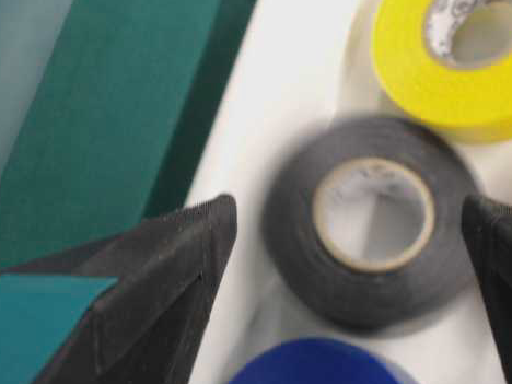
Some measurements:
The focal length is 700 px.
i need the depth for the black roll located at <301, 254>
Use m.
Approx. 0.228 metres
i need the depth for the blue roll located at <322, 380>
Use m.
Approx. 0.198 metres
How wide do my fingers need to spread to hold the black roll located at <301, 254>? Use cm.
Approx. 7.0 centimetres
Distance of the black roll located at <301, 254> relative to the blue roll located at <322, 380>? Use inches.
Approx. 1.8 inches
